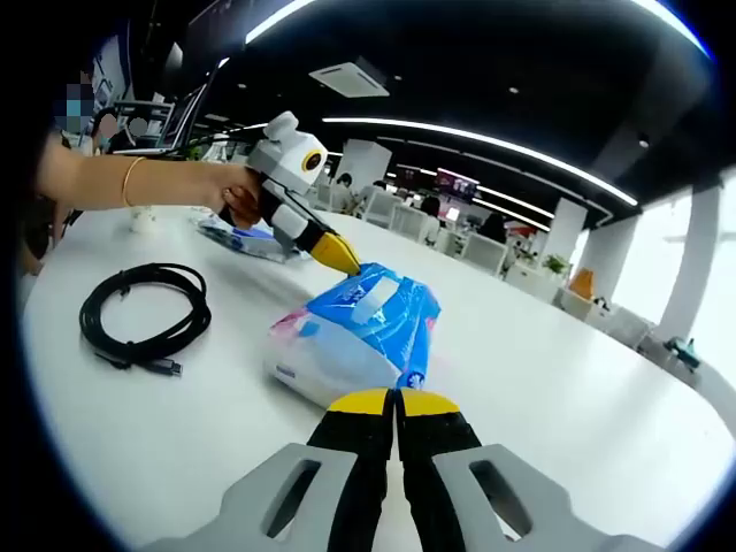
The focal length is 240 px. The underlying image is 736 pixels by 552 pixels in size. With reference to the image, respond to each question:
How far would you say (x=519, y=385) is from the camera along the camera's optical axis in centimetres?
22.4

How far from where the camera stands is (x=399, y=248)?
29.55 inches

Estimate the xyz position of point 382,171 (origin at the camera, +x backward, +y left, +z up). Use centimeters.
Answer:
(-481.1, 21.2, 225.0)

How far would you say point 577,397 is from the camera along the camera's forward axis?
0.221 meters

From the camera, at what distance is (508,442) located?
14.2cm

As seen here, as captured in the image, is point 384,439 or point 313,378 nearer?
point 384,439

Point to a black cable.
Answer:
(147, 313)

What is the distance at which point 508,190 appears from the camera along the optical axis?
472.5 cm

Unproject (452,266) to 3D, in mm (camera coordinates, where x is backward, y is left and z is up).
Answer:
(-800, -200, 41)

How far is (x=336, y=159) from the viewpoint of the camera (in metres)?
4.942

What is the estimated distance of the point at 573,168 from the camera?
2.940m

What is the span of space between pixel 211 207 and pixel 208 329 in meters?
0.159

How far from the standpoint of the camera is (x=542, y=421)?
17.1cm

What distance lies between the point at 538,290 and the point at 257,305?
3.346 metres

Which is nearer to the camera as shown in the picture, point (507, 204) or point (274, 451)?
point (274, 451)

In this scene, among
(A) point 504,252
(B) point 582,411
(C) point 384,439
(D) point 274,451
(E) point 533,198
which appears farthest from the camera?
(E) point 533,198

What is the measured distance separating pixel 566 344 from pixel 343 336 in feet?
1.650

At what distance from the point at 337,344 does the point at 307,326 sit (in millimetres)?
23

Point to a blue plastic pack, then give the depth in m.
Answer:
[357,328], 0.125 m
